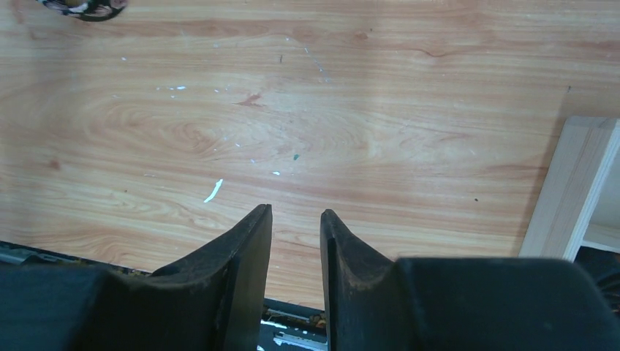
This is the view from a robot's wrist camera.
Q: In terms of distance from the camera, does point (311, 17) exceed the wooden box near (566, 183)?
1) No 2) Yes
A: 2) Yes
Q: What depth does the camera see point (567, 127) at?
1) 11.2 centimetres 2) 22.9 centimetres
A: 2) 22.9 centimetres
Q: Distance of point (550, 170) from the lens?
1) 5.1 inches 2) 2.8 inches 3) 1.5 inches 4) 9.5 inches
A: 4) 9.5 inches
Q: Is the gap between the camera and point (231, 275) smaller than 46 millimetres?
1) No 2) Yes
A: 1) No
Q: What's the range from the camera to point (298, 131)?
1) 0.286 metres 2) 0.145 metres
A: 1) 0.286 metres
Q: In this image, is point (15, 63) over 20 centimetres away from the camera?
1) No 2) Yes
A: 2) Yes
